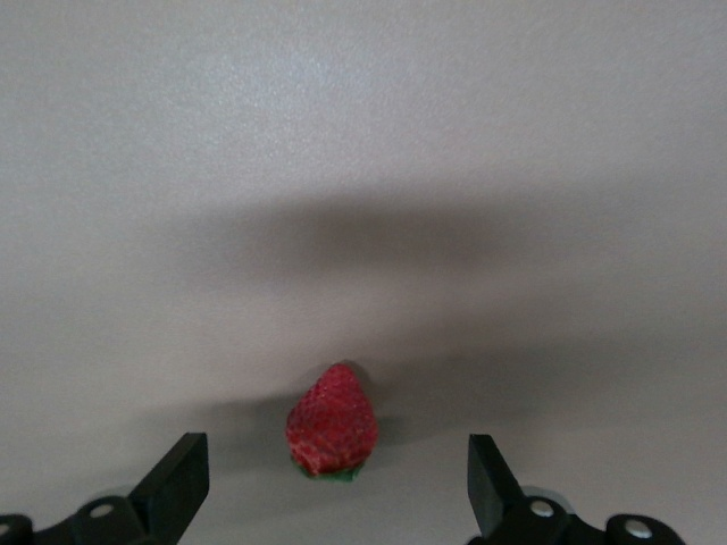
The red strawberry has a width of 3 cm.
